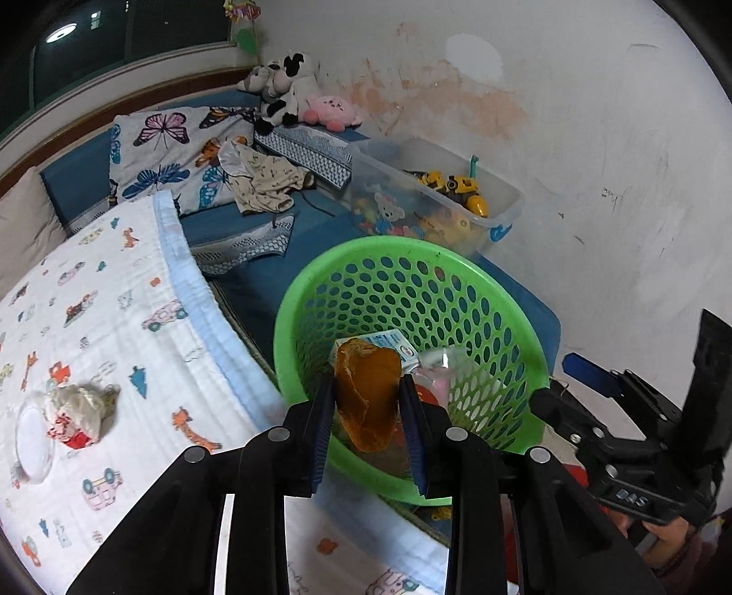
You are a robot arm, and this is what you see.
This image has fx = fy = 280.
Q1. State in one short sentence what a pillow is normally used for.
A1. A pillow is normally used to support the head while resting or sleeping.

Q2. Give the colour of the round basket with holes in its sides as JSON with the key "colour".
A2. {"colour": "green"}

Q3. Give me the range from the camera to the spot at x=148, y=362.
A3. 0.183 meters

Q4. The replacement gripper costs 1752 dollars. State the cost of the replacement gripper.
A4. 1752 dollars

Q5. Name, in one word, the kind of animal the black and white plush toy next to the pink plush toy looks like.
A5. Cow

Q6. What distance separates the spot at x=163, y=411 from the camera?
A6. 0.163 meters

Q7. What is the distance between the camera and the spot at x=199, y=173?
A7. 0.751 meters

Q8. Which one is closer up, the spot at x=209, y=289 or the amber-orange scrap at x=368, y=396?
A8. the amber-orange scrap at x=368, y=396

